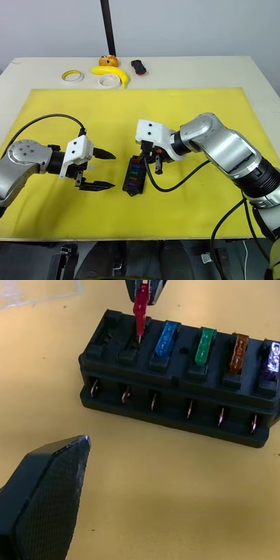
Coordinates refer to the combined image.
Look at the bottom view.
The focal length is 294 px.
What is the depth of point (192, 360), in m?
0.138
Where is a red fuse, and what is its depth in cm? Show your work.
Position in the image: (141, 309)
Endpoints: (136, 336), (143, 283)
Size in the image = √((143 - 136)² + (336 - 283)²) = 53 px
Real size ≈ 2.5 cm
Distance = focal length · real size / size in the image = 294 · 2.5 / 53 = 13.9 cm
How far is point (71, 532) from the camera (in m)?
0.083
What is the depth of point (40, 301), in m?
0.207
